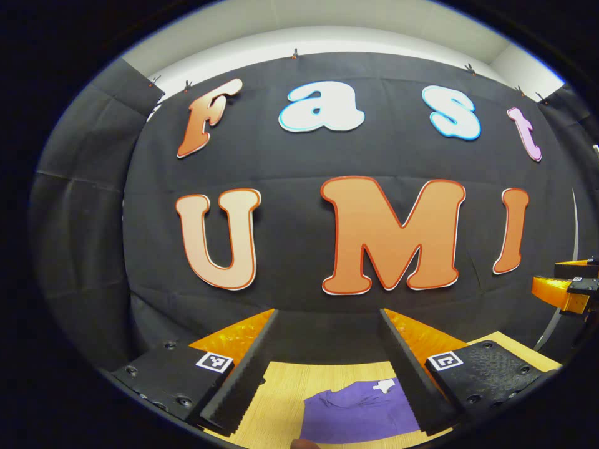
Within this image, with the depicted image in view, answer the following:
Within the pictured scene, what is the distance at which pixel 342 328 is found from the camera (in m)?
0.386

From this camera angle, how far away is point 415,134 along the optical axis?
321 mm

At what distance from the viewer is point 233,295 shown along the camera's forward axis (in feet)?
1.375

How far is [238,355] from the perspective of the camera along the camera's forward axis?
2.72 inches

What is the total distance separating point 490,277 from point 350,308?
36.2 centimetres

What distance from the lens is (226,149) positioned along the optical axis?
0.401 meters

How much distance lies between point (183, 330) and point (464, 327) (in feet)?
2.725

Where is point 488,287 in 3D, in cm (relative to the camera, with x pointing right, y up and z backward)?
(45.4, -17.5, -29.8)

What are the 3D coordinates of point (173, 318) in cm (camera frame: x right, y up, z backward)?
(-40.2, -32.0, -46.0)

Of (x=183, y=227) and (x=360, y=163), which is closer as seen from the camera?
(x=360, y=163)

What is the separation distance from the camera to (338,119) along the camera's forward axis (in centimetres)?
35.5

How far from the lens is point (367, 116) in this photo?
1.128 feet

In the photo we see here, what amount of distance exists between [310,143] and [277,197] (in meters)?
0.139

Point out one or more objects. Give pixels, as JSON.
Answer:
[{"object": "purple garment", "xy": [354, 411]}]

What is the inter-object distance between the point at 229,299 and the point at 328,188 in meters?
0.356

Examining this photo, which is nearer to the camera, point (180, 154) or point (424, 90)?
point (424, 90)

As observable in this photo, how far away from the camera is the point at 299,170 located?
1.218 ft

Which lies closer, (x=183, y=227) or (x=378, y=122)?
(x=378, y=122)
